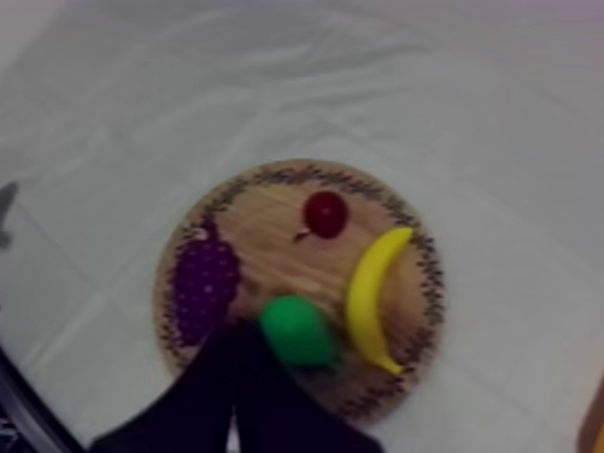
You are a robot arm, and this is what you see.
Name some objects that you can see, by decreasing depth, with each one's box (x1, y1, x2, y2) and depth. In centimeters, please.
1. round wooden board: [153, 159, 445, 423]; 52.8 cm
2. red cherry: [303, 192, 348, 239]; 47.4 cm
3. purple grape bunch: [171, 219, 240, 347]; 46.5 cm
4. yellow object: [346, 228, 412, 375]; 42.6 cm
5. green toy fruit: [259, 295, 338, 366]; 41.2 cm

